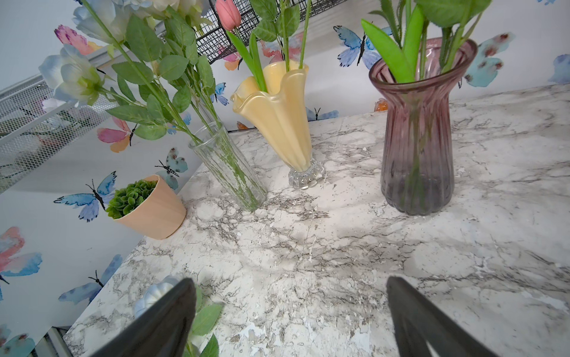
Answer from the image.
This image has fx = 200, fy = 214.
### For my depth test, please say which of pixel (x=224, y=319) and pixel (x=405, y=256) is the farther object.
pixel (x=224, y=319)

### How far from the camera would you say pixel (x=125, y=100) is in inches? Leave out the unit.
13.5

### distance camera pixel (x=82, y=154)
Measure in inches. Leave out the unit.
21.2

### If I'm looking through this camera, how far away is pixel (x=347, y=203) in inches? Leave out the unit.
15.4

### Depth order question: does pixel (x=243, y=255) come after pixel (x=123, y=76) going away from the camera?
Yes

